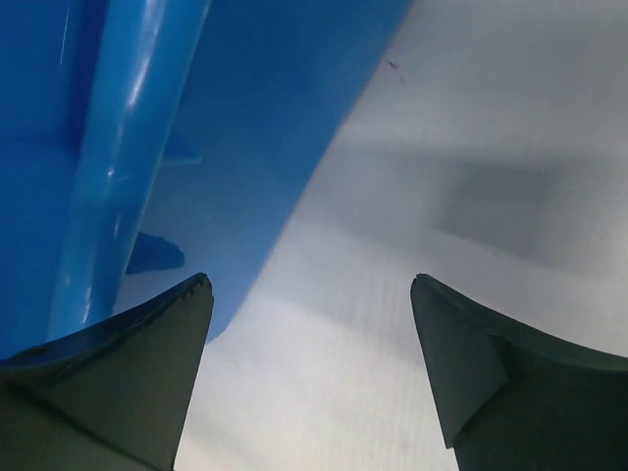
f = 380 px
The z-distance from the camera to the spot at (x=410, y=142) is seventeen centimetres.
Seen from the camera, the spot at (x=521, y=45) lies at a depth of fourteen centimetres.
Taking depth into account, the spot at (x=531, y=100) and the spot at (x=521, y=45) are two centimetres apart.
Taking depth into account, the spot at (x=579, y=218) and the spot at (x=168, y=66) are fourteen centimetres apart.
